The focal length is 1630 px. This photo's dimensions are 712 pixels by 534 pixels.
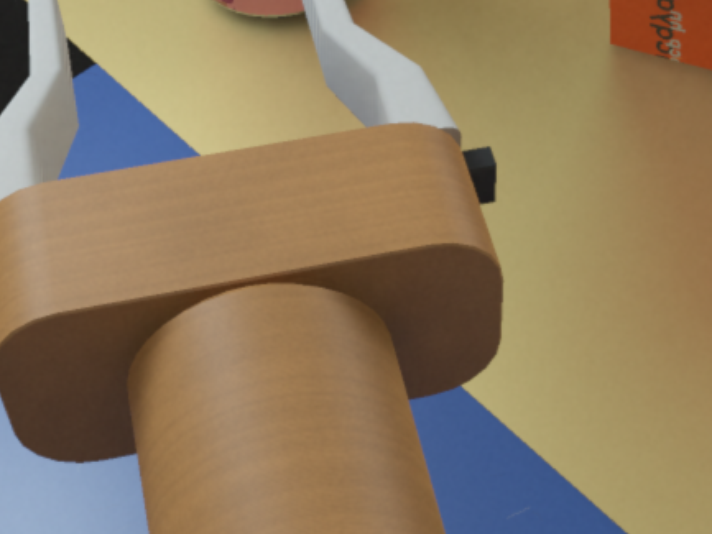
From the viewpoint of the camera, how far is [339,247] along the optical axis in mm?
274

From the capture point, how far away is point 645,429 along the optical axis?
46.1 centimetres

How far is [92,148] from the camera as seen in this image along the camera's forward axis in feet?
1.854

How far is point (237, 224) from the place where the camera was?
27.9 cm

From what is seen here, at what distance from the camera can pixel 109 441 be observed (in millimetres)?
297

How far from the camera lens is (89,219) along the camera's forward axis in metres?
0.281

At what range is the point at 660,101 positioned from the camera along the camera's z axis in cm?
54.4

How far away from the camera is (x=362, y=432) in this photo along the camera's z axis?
0.830ft

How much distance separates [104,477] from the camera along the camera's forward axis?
476 millimetres
